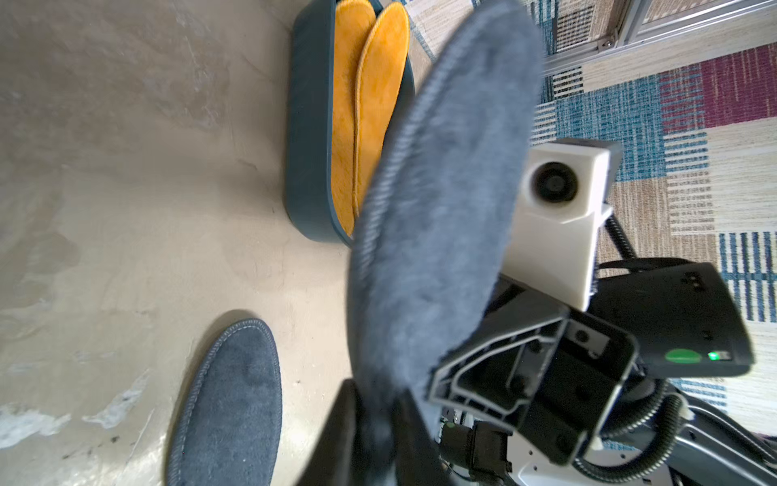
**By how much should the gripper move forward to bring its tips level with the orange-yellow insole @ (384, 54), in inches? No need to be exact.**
12 inches

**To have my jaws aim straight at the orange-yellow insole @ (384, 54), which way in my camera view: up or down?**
up

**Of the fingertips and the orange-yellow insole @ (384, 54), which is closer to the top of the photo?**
the orange-yellow insole @ (384, 54)

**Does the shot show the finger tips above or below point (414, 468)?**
above

